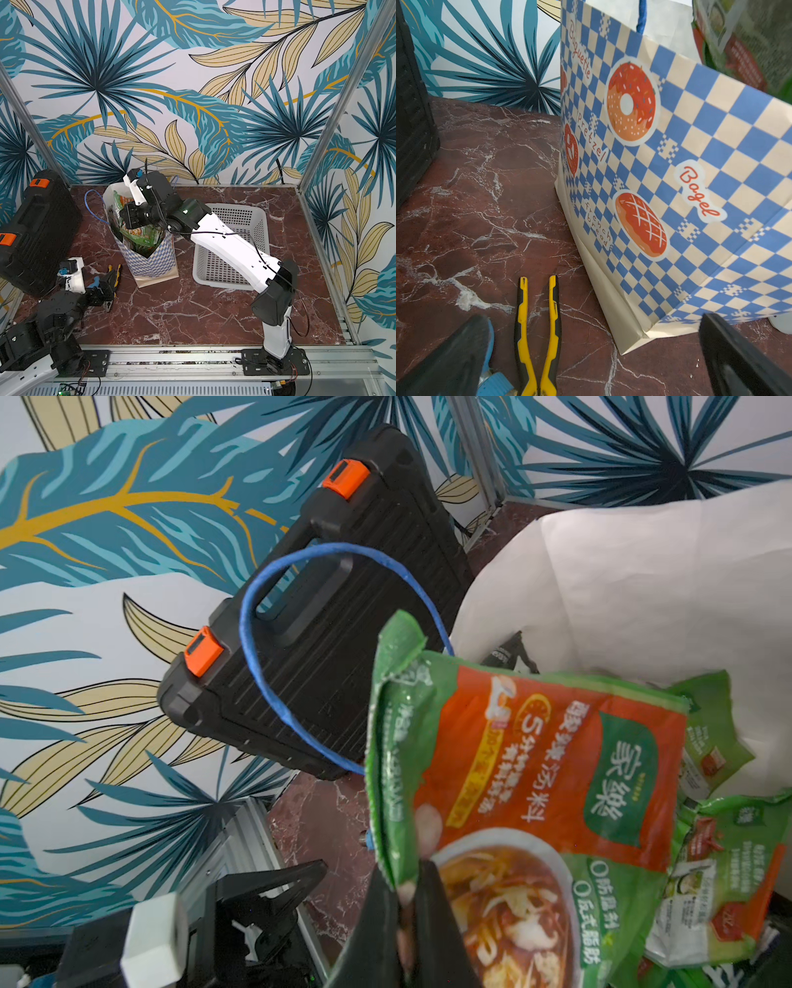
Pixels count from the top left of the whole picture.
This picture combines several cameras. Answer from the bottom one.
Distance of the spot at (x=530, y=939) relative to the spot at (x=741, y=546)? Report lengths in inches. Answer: Approx. 7.8 in
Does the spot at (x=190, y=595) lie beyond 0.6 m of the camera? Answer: No
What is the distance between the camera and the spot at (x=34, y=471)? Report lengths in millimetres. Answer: Approx. 321 mm
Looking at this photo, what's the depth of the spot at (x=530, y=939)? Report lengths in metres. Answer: Approx. 0.106 m
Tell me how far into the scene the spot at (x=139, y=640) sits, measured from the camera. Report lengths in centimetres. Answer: Approx. 43.2 cm
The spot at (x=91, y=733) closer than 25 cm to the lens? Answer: No
